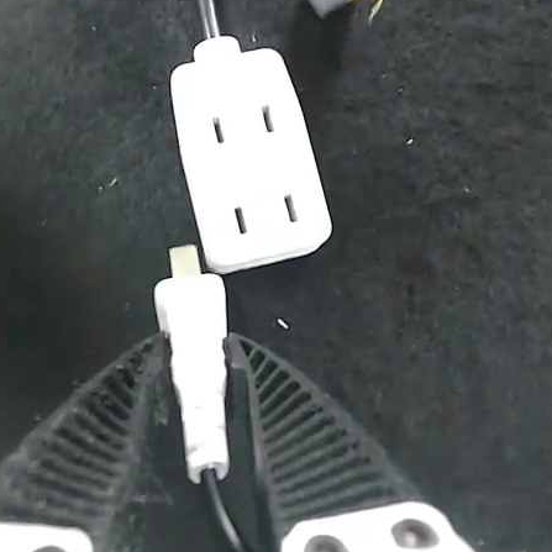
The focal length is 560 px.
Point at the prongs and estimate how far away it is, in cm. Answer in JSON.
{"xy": [180, 256], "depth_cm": 13.6}
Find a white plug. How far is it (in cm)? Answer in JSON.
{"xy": [189, 306], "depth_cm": 13.0}
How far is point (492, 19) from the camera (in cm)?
15.7
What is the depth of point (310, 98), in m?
0.153
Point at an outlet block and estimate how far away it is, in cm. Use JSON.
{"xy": [247, 164], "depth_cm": 13.0}
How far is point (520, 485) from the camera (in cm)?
14.9
